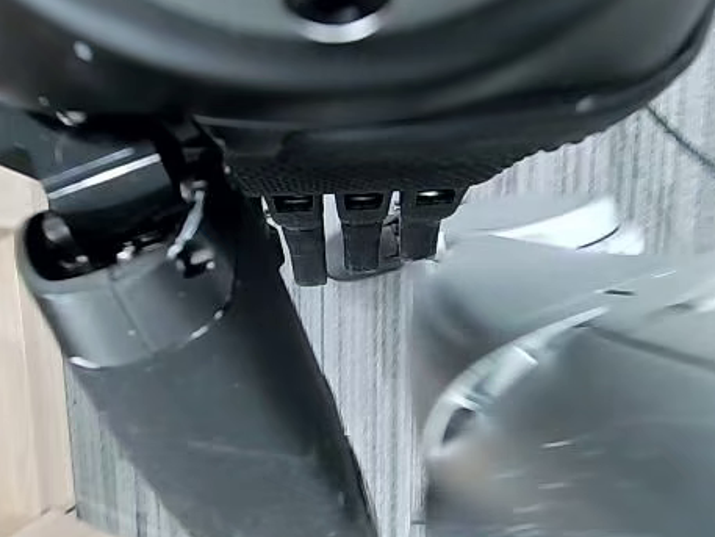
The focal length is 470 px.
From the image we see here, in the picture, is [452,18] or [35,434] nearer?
[452,18]

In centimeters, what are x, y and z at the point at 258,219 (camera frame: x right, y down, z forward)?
(-1.5, -0.7, 7.2)

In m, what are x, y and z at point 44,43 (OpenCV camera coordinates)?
(-0.029, -0.021, 0.044)

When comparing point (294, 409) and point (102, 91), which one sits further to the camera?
point (294, 409)

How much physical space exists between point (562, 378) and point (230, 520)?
10.1cm

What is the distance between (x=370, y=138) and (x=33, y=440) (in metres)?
0.635

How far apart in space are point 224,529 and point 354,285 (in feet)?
1.419

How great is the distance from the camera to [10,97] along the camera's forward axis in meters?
0.050

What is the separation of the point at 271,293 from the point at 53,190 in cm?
3.1

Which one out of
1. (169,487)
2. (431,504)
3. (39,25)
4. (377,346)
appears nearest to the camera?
(39,25)

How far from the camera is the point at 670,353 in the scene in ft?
0.462

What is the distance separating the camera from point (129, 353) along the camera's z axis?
5.8 cm

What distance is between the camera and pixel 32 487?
20.32 inches

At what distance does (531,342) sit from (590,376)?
0.026 meters

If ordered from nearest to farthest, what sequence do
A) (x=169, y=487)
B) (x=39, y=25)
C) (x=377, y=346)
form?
(x=39, y=25) < (x=169, y=487) < (x=377, y=346)

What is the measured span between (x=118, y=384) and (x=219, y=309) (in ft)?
0.057

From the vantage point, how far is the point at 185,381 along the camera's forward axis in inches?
2.43

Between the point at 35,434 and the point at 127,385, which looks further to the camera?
the point at 35,434

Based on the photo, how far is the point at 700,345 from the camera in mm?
141

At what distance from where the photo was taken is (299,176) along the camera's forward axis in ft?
0.222

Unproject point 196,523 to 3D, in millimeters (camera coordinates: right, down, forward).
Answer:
(-28, 45, 77)

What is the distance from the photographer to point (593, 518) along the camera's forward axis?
0.101 m

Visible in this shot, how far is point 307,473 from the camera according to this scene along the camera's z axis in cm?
7.8
